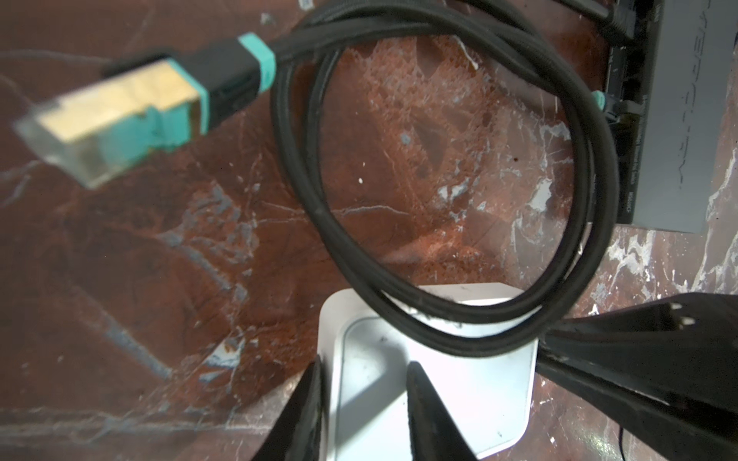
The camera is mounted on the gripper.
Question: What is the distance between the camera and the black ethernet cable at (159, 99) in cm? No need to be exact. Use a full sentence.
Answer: Relative to the camera, the black ethernet cable at (159, 99) sits at a depth of 4 centimeters.

